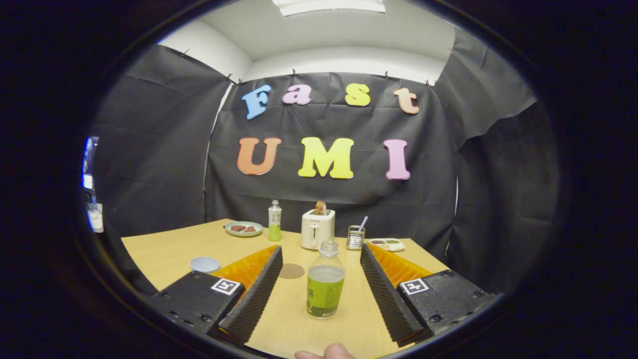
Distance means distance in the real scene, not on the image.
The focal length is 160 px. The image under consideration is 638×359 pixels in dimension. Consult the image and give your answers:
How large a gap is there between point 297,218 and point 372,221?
16.56 inches

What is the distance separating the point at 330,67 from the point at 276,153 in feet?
3.444

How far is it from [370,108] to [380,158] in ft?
1.357

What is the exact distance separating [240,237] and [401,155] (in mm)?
970

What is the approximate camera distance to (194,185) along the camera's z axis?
87.6 centimetres

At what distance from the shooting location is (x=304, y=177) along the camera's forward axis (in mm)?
909

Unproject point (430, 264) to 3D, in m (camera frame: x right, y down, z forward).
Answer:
(0.363, 0.315, 0.379)

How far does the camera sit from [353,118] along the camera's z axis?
92.9 cm

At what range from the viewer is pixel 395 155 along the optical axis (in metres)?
0.861

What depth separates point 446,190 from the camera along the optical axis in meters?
0.765

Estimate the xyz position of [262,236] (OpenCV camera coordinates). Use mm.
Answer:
(-277, 277, 654)

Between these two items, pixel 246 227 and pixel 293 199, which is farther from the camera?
pixel 293 199

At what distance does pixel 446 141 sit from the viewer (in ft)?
2.575

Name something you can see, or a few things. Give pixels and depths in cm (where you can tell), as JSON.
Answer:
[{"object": "cup", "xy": [204, 264]}, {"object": "counter", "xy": [169, 252]}, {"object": "coaster", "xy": [291, 270], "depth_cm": 38.9}, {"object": "bottle", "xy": [325, 283], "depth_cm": 18.7}, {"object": "toaster", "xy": [317, 229], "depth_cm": 58.8}]

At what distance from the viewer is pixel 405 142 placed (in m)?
0.856

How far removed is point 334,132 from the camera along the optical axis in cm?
93.0

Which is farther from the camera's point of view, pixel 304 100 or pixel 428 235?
pixel 304 100

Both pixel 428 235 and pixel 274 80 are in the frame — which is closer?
pixel 428 235
